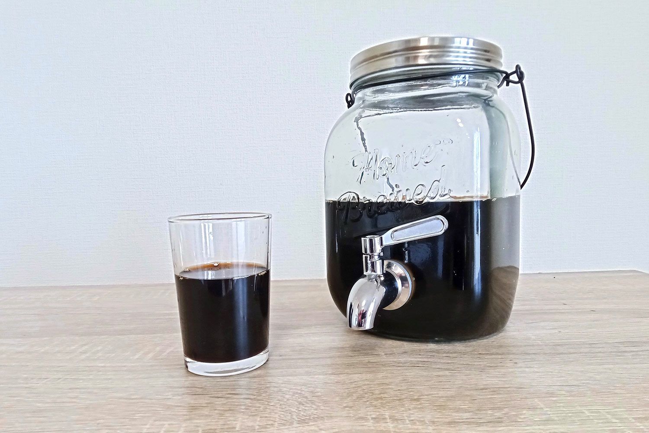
Input: Test: the glass jar located at (x=423, y=177) width greater than 270mm? Answer yes or no.
Output: No.
Input: Test: the dark cold brew coffee located at (x=434, y=263) width greater than 80mm? Answer yes or no.
Output: Yes.
Input: Test: the clear drinking glass located at (x=223, y=289) width greater than 44mm? Answer yes or no.
Output: Yes.
Input: Need to know how long the glass jar located at (x=423, y=177) is before moving on.
Output: 245mm.
Input: In this picture, how far from the camera is the glass jar located at (x=423, y=177)?
Output: 496mm.
Input: longest dimension the chrome faucet located at (x=386, y=272)
Output: 111mm.
Input: What length does the clear drinking glass located at (x=223, y=289) have?
Output: 121mm.
Input: What is the true length of the metal lid located at (x=425, y=54), not its size in pixels?
Output: 120mm.
